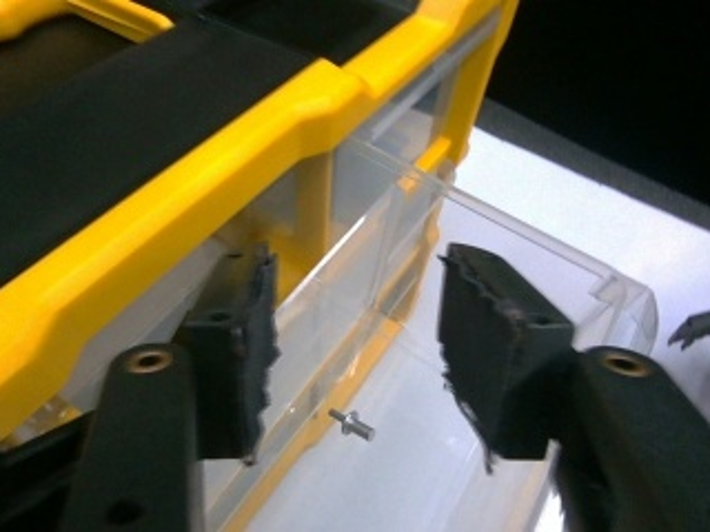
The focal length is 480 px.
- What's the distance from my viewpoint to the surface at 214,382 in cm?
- 7.8 centimeters
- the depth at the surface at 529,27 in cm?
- 130.4 centimeters
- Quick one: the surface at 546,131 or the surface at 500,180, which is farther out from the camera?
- the surface at 546,131
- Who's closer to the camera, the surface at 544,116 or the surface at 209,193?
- the surface at 209,193
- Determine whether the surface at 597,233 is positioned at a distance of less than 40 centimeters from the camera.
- no
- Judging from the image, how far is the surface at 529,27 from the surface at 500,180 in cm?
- 93.6 centimeters
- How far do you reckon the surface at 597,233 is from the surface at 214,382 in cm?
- 55.2 centimeters
